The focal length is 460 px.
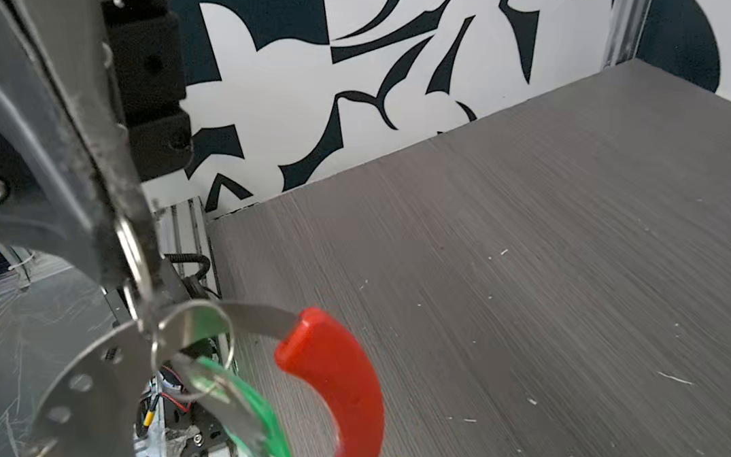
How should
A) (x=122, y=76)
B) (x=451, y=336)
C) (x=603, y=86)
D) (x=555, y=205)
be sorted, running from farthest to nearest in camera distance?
(x=603, y=86) → (x=555, y=205) → (x=451, y=336) → (x=122, y=76)

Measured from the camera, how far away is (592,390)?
45.2 centimetres

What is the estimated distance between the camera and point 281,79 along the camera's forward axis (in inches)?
26.89

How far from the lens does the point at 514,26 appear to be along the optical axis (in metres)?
0.80

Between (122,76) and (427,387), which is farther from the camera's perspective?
(427,387)

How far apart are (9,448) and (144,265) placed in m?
0.55

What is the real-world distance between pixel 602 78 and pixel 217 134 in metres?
0.60

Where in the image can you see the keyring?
(92, 386)

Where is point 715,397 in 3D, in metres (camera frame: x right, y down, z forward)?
(0.279, 0.134, 0.444)

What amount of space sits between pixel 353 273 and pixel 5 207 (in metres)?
0.48

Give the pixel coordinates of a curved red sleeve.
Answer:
(335,386)

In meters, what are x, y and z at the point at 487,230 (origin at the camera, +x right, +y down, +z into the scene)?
(0.140, 0.005, 0.608)

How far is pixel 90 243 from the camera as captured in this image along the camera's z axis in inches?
2.79

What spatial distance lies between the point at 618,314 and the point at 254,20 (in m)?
0.54

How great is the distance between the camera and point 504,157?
0.71 meters

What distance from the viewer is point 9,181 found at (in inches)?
4.13

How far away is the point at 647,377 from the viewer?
45.8cm

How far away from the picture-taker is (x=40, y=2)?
0.09 meters

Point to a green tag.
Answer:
(247, 413)

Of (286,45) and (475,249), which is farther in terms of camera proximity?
(286,45)
